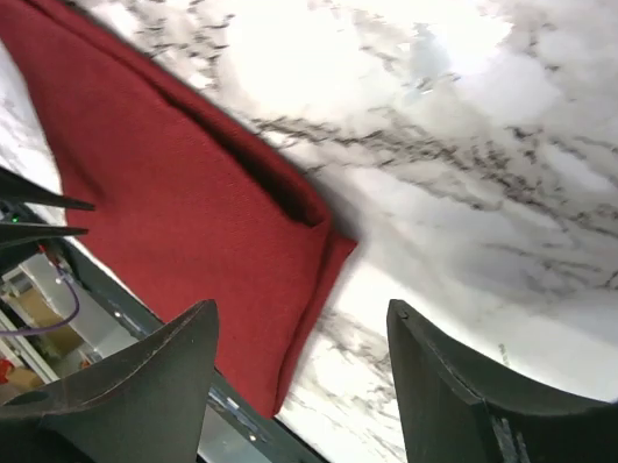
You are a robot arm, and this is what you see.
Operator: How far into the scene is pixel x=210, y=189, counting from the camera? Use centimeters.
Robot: Its depth is about 21.9 centimeters.
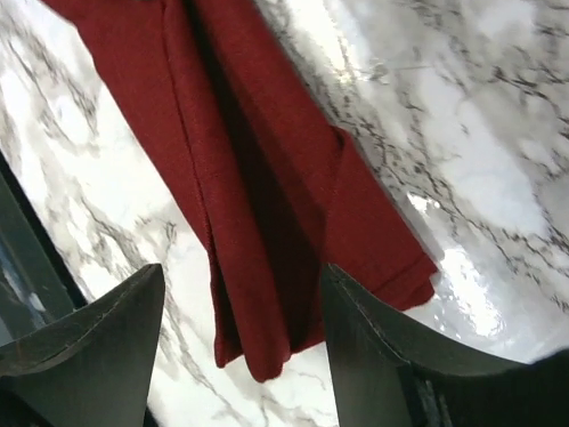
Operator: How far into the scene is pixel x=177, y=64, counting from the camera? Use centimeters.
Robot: Its depth is about 19.0 centimeters.
